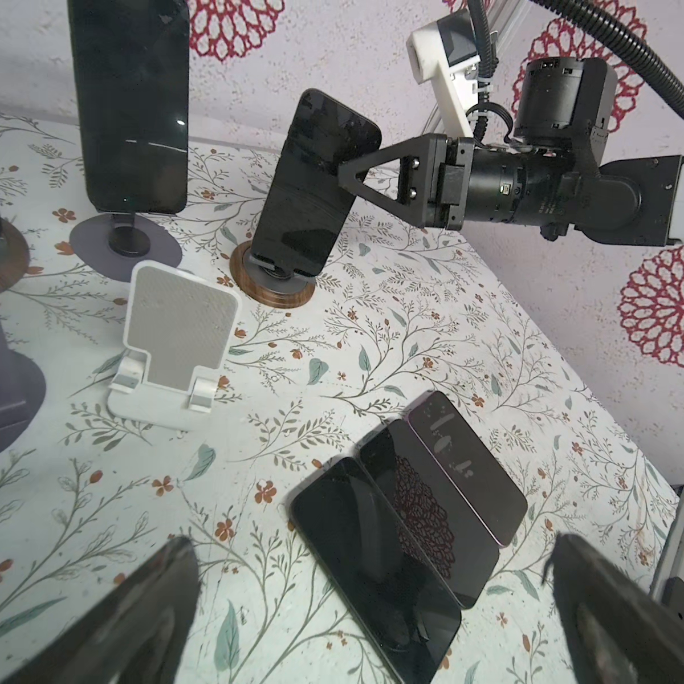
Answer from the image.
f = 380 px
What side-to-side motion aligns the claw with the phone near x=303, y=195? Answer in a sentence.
The TCP must translate sideways to align with the phone near x=303, y=195, by 6.3 cm left.
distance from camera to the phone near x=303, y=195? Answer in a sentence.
The estimated depth of the phone near x=303, y=195 from the camera is 33.7 cm.
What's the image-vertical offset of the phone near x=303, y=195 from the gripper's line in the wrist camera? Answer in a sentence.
In the wrist view, the vertical jog that puts the tool tip in line with the phone near x=303, y=195 is 4.2 cm up.
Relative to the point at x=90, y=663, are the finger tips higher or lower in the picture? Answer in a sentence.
The finger tips are higher in the picture.
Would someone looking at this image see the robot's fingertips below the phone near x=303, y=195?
Yes.
